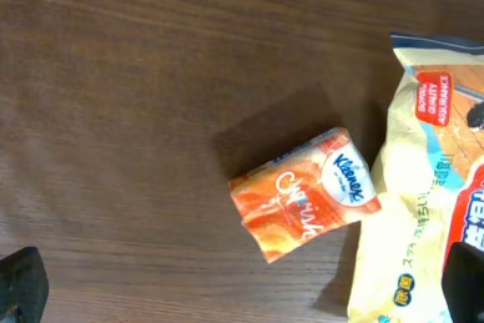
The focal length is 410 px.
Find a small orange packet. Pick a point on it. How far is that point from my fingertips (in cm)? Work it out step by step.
Where the fingertips would meet: pixel (243, 267), depth ≈ 9.5 cm
Small orange packet: pixel (306, 193), depth ≈ 22.7 cm
Forward = object depth − fingertip depth = 22.7 − 9.5 = 13.2 cm
Right of the fingertips ≈ 3.4 cm
Down from the fingertips ≈ 0.5 cm
Distance = √(forward² + right² + down²) = √(13.2² + 3.4² + 0.5²) = 13.6 cm
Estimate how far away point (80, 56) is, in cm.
23.6
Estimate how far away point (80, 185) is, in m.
0.251
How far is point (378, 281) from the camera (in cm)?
24.5
